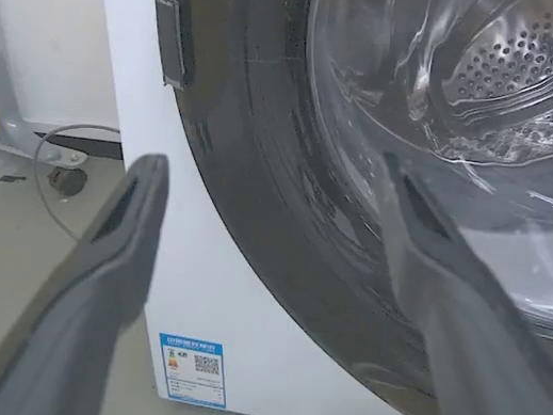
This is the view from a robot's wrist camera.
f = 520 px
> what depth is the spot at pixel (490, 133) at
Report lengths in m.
0.409
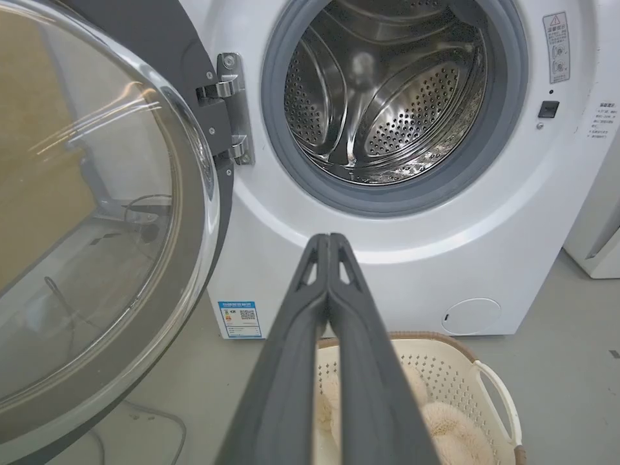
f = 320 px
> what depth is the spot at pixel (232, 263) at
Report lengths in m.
0.537
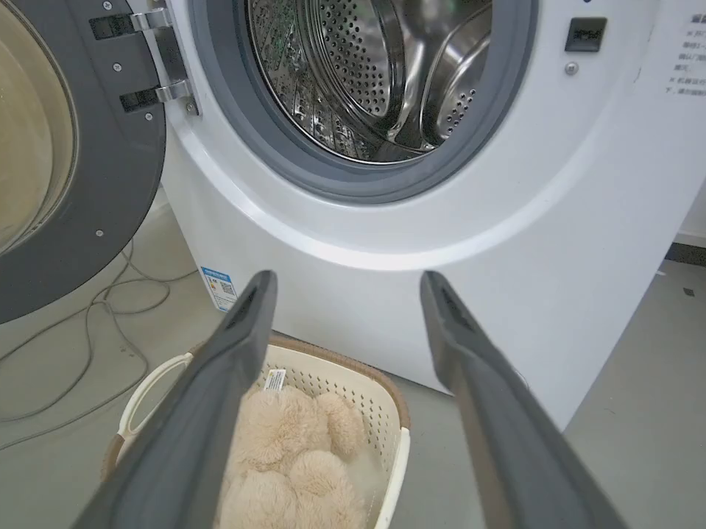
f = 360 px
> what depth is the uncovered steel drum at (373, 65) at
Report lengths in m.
0.679
